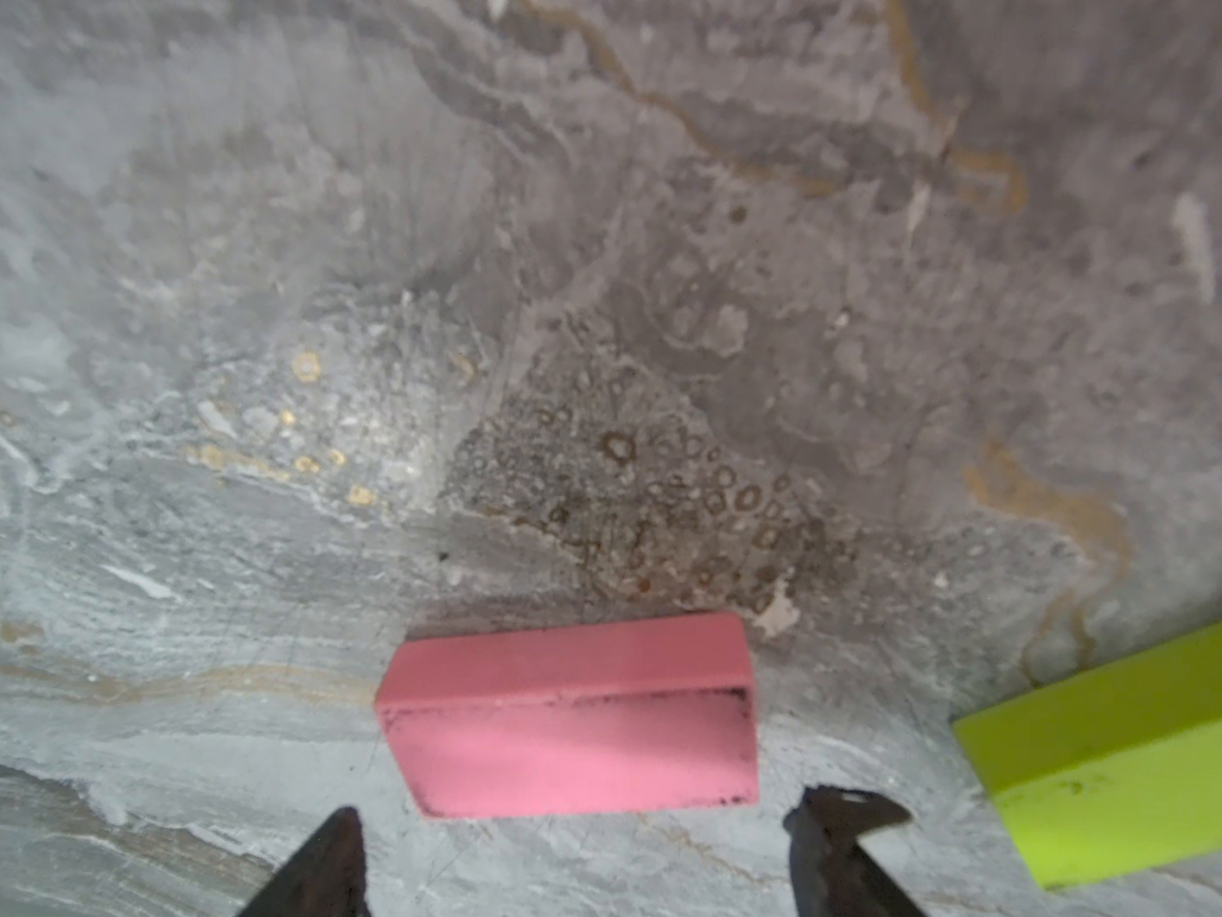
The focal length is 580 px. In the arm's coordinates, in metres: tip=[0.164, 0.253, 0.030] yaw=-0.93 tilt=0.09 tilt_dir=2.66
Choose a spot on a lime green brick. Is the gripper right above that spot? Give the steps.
Lime green brick: at (1214, 737)
Spot straight below the gripper: (588, 817)
Gap right in the picture ≈ 0.089 m
Gap up in the picture ≈ 0.025 m
Picture right, in the arm's axes = (cos(yaw), sin(yaw)) = (cos(-0.93), sin(-0.93)) = (0.598, -0.802)
Picture up, in the arm's axes = (-sin(yaw), cos(yaw)) = (0.802, 0.598)
Move = gap right × picture right + gap up × picture up = 0.089 × (0.598, -0.802) + 0.025 × (0.802, 0.598) = (0.073, -0.056) m
Target = tip + move = (0.164, 0.253) + (0.073, -0.056) = (0.237, 0.197) m
Length of the move = √(0.073² + (-0.056)²) = 0.092 m
Lined up (within 0.02 m)? 0.092 ≥ 0.02, so no
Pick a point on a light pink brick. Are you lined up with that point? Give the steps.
Light pink brick: at (570, 717)
Spot straight below the gripper: (588, 817)
Gap right in the picture ≈ -0.002 m
Gap up in the picture ≈ 0.022 m
Picture right, in the arm's axes = (cos(yaw), sin(yaw)) = (cos(-0.93), sin(-0.93)) = (0.598, -0.802)
Picture up, in the arm's axes = (-sin(yaw), cos(yaw)) = (0.802, 0.598)
Move = gap right × picture right + gap up × picture up = -0.002 × (0.598, -0.802) + 0.022 × (0.802, 0.598) = (0.016, 0.015) m
Target = tip + move = (0.164, 0.253) + (0.016, 0.015) = (0.180, 0.268) m
Length of the move = √(0.016² + 0.015²) = 0.022 m
Lined up (within 0.02 m)? 0.022 ≥ 0.02, so no
